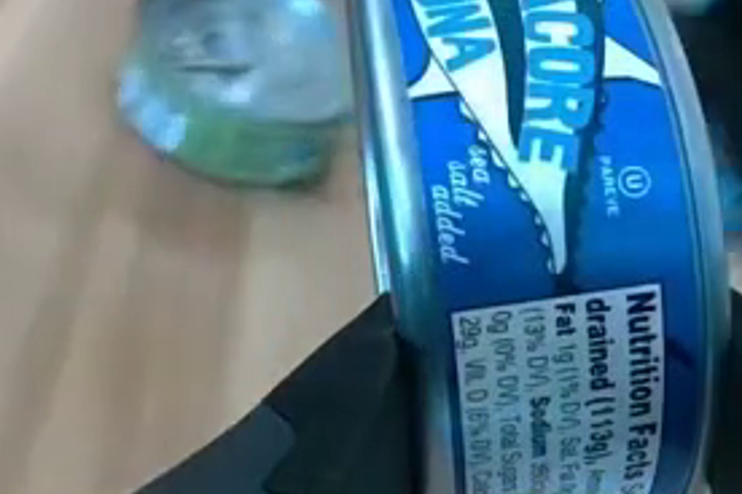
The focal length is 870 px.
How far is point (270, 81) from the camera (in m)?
0.303
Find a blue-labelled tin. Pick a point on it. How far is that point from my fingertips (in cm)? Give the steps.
Where the fingertips would meet: at (552, 337), depth ≈ 11.0 cm
Blue-labelled tin: at (530, 205), depth ≈ 8.7 cm
Ahead = object depth - fingertip depth = 8.7 - 11.0 = -2.3 cm
Right of the fingertips ≈ -0.4 cm
Down from the fingertips ≈ -1.7 cm
Straight-line distance = √(ahead² + right² + down²) = √((-2.3)² + (-0.4)² + (-1.7)²) = 2.9 cm
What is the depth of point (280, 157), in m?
0.300
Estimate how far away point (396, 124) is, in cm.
9.0
